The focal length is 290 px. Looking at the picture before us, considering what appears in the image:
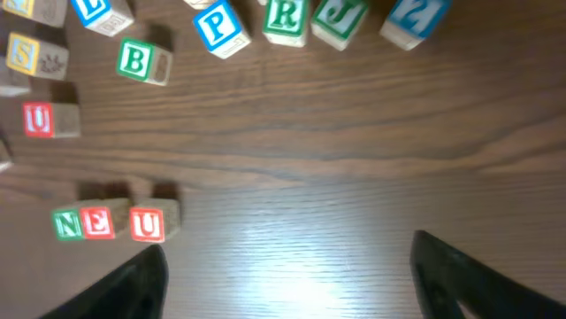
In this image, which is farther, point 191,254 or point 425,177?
point 191,254

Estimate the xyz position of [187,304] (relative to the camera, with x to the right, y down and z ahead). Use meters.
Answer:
(-0.096, 0.150, 0.292)

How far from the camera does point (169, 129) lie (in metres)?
0.27

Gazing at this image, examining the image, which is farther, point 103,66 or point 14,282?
point 14,282

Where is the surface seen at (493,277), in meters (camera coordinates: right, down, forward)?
(0.048, 0.027, 0.063)

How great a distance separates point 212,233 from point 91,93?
0.18m

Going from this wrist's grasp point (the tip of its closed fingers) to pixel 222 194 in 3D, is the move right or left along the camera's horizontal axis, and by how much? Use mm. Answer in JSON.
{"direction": "left", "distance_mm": 54}

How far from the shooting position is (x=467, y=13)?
0.21 m

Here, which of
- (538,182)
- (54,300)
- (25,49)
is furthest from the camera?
(54,300)

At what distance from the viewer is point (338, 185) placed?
24.9cm

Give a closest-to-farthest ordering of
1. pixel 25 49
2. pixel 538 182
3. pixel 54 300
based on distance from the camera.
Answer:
pixel 538 182 < pixel 25 49 < pixel 54 300

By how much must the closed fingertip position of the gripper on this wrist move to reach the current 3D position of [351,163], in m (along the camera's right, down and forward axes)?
(0.061, -0.030, 0.150)

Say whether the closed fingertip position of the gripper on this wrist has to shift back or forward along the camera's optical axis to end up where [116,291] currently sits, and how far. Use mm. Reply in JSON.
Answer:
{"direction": "back", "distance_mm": 26}

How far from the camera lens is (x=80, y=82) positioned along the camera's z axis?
0.910 ft

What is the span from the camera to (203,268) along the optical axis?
0.28 metres

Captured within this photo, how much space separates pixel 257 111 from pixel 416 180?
0.481ft

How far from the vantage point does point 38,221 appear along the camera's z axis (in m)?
0.31

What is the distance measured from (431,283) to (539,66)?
22.2cm

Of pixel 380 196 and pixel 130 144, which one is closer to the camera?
pixel 380 196

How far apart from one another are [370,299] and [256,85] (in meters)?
0.22

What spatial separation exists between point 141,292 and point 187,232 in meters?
0.21

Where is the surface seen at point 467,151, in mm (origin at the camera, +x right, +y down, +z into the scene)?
(150, -6, 228)

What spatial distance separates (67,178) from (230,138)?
0.602 feet

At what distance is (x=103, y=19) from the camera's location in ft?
0.77

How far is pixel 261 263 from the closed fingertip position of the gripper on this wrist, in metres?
0.19

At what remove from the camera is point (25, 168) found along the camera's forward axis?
0.30m

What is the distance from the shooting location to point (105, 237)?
262mm
